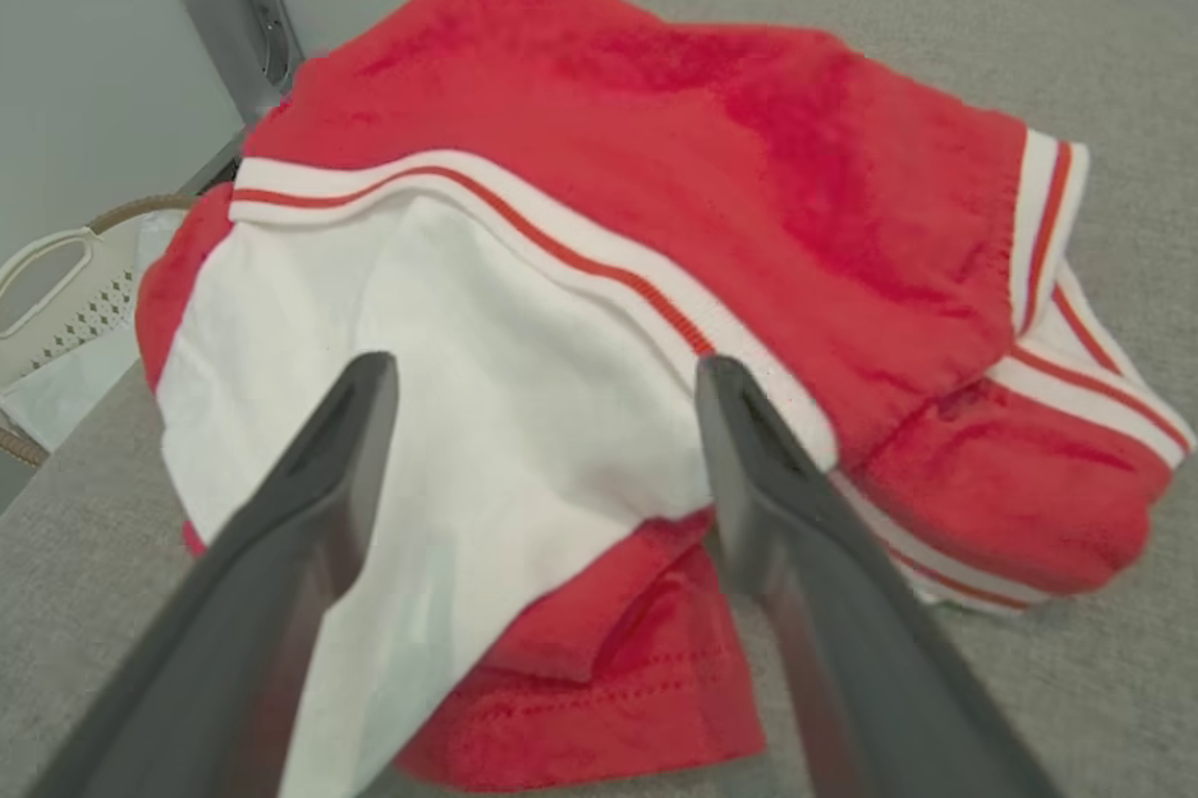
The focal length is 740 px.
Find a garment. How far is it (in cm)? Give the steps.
Position in the image: (767, 197)
Endpoints: (171, 482), (1071, 229)
Size in the image = sqrt((1071 - 171)^2 + (482 - 229)^2) = 935 px
Physical size: about 20.1 cm
Distance = focal length * physical size / size in the image = 740 * 20.1 / 935 = 15.9 cm
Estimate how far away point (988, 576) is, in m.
0.127
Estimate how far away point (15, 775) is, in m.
0.151
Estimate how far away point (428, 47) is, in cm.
19.2
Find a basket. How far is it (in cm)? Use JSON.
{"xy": [37, 302], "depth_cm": 58.8}
